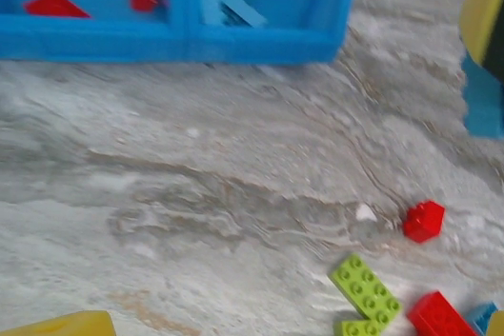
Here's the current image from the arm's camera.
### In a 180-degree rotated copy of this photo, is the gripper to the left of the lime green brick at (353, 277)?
no

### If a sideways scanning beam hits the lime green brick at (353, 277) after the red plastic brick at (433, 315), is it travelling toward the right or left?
left

